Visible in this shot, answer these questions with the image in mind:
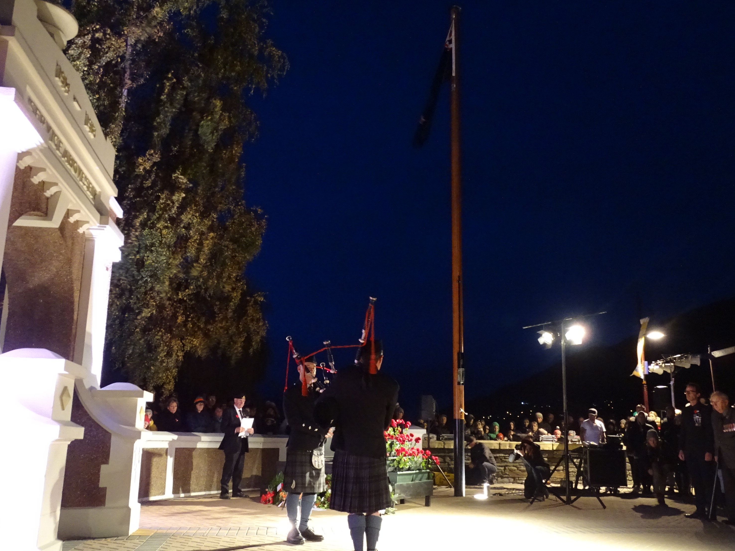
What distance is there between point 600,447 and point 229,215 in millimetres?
11251

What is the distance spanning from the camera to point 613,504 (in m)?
12.7

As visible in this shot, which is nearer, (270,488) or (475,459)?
(270,488)

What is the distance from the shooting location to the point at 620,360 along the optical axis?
146ft

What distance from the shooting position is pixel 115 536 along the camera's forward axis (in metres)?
7.55

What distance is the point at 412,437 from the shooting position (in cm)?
1181

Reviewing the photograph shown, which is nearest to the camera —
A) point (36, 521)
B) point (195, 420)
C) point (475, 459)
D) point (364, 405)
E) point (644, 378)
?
point (36, 521)

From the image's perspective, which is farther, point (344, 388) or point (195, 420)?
point (195, 420)

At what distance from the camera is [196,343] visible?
56.8 ft

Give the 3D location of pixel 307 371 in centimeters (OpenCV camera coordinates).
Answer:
(-68, 110, 742)

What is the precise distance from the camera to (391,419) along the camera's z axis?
6.03 m

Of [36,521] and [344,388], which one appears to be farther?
[344,388]

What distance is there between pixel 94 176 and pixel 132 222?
8104 millimetres

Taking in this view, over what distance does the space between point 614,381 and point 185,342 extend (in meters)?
33.6

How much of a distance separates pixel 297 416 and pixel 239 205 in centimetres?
1192

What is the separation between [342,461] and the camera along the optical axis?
19.4 ft

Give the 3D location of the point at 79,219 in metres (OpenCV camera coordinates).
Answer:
(-3.45, -0.66, 7.91)

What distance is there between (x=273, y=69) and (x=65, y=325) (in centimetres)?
1307

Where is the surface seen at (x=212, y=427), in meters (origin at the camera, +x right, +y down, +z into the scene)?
(-3.24, 3.19, 13.57)

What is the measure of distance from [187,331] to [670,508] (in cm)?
1188

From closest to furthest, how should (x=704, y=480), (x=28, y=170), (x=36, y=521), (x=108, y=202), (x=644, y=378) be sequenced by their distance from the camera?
(x=36, y=521)
(x=28, y=170)
(x=108, y=202)
(x=704, y=480)
(x=644, y=378)

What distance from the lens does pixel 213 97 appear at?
18.1 metres

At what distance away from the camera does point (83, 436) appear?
21.4ft
